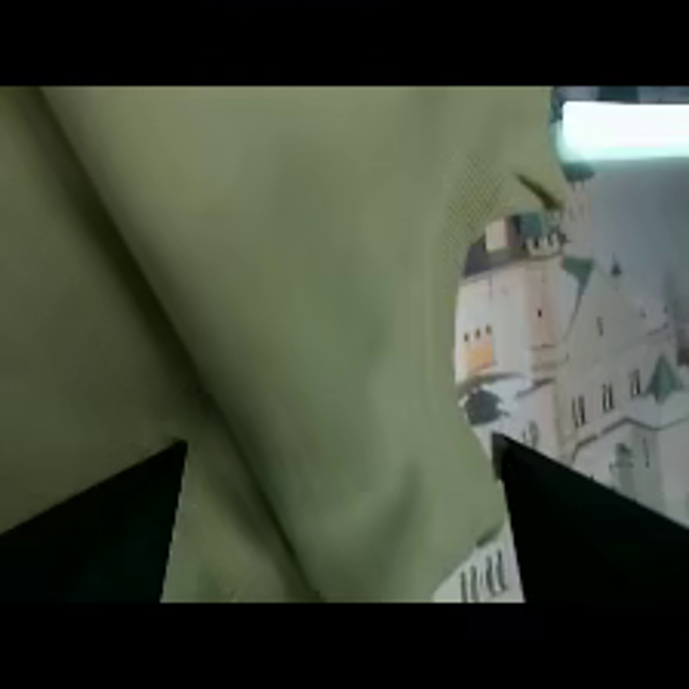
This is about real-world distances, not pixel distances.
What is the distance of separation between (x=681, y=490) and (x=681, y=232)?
0.111 m

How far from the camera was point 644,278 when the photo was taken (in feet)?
1.012

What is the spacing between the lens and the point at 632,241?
0.305 meters

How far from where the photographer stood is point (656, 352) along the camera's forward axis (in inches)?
12.28

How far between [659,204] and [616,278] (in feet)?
0.133

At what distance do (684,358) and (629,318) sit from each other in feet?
0.120

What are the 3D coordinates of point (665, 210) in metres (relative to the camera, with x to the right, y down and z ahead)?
(0.147, -0.062, 0.314)

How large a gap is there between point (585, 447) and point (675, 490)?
53 mm

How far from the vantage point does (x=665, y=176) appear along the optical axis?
31.5 cm

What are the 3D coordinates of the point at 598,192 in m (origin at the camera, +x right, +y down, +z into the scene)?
(0.111, -0.066, 0.297)

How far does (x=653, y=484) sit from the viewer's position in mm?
308

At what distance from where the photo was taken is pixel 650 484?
30.7 centimetres

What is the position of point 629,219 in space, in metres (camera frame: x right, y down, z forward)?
(0.127, -0.056, 0.304)

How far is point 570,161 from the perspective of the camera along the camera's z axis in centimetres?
29.1

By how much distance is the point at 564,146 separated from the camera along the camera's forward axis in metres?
0.291

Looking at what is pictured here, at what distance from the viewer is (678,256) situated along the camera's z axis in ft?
1.041
